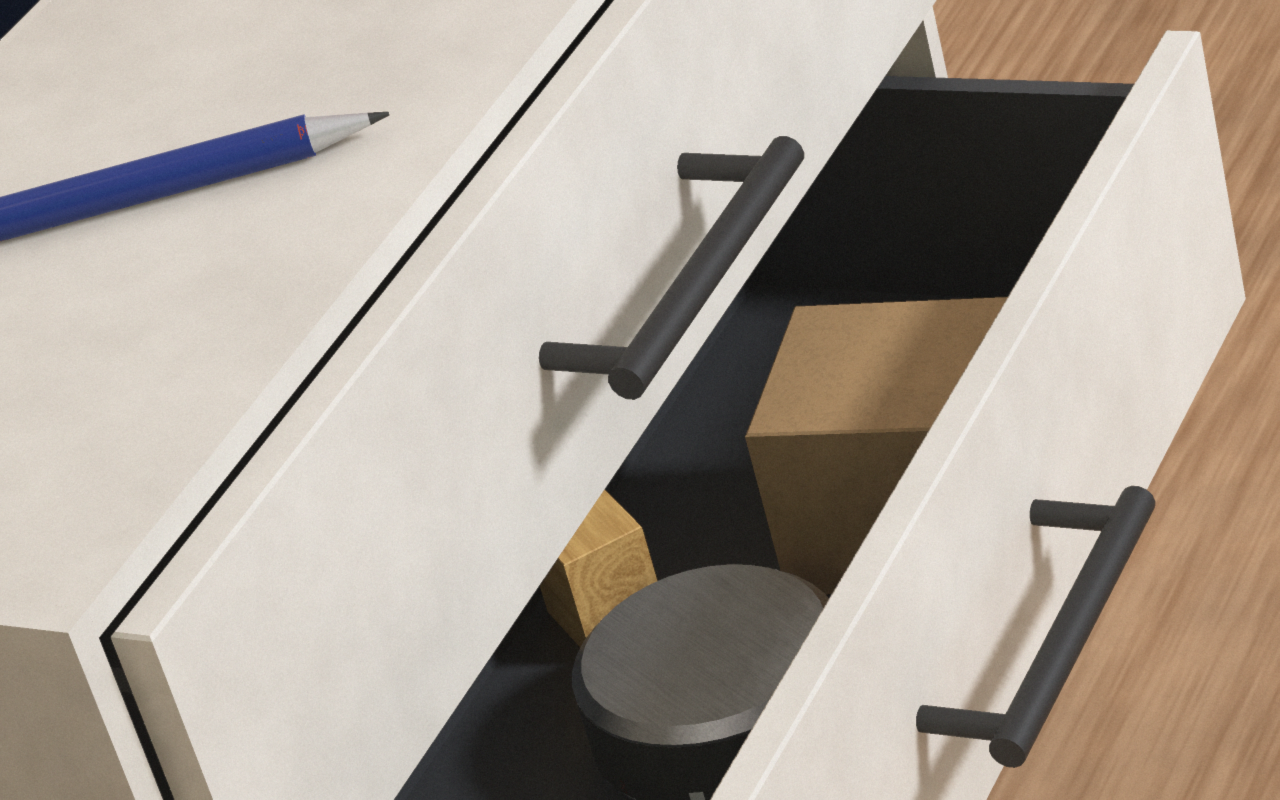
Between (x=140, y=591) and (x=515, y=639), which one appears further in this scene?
(x=515, y=639)

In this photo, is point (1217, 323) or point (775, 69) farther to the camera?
point (1217, 323)

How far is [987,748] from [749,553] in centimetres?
15.3

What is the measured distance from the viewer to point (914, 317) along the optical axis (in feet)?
4.074

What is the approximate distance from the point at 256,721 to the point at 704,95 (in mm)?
283

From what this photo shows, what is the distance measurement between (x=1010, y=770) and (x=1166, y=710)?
0.060 metres

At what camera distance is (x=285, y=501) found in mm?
958

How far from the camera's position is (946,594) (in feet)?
3.634

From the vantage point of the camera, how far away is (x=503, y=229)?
1.046 m

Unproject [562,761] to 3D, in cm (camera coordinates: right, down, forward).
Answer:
(-2.4, 11.3, 120.4)

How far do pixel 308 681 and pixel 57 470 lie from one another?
0.272 feet

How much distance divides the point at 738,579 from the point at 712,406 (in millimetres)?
154

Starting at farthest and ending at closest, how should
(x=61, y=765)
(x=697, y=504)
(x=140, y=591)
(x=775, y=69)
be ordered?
(x=697, y=504), (x=775, y=69), (x=140, y=591), (x=61, y=765)

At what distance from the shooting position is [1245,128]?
1.664 metres

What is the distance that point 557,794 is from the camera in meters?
1.192

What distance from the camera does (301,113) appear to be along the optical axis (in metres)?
1.081

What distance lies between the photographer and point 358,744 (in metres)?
0.997

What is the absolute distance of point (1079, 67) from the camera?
173.7 cm

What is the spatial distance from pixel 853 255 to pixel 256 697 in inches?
18.62

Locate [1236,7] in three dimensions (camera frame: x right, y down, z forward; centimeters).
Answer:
(27.2, -17.9, 174.9)

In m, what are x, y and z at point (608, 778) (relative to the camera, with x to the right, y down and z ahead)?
(-0.010, 0.116, 1.181)

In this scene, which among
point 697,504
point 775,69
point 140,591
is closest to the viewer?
point 140,591
